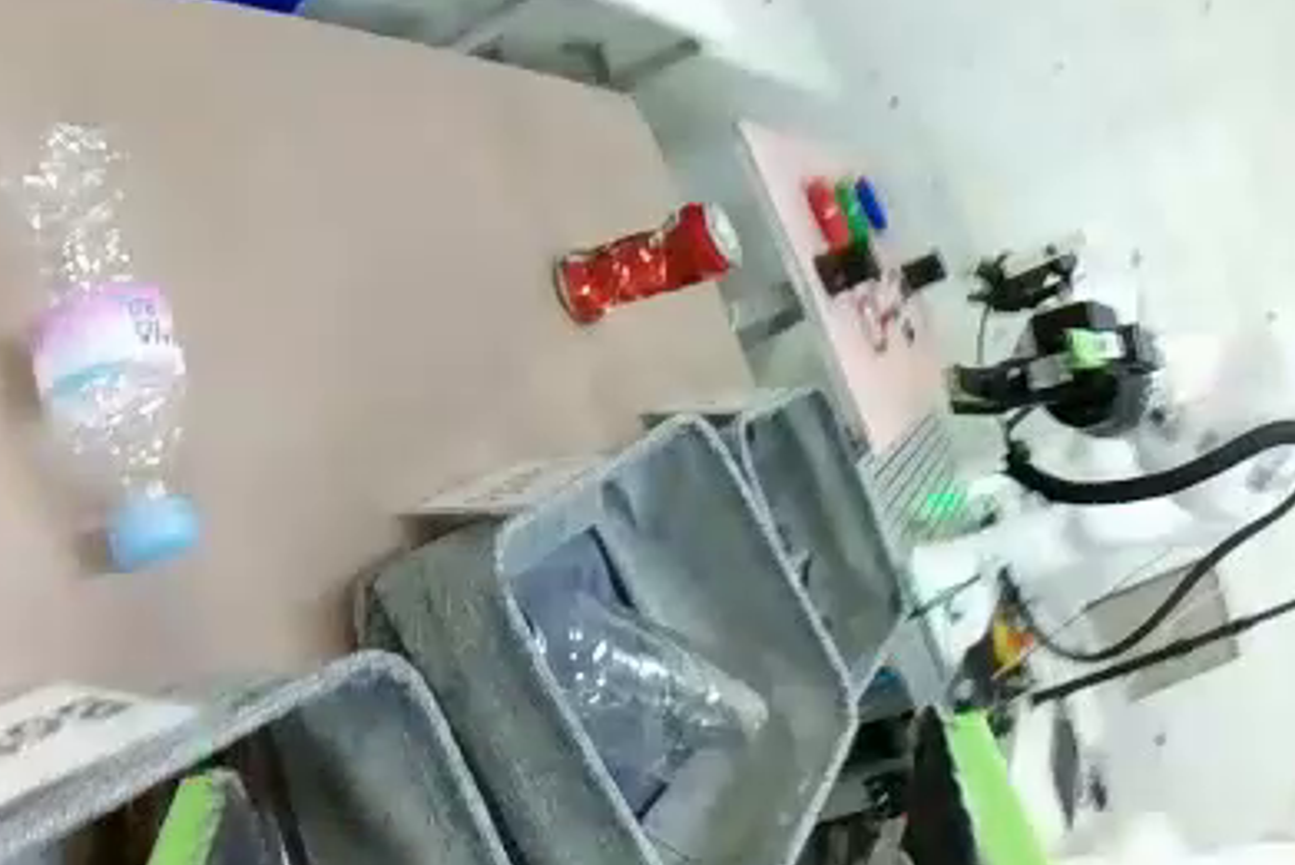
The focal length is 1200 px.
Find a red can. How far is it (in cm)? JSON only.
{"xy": [697, 250], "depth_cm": 79.8}
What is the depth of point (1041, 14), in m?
2.958
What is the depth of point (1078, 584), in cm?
213.2
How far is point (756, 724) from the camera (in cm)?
74.2
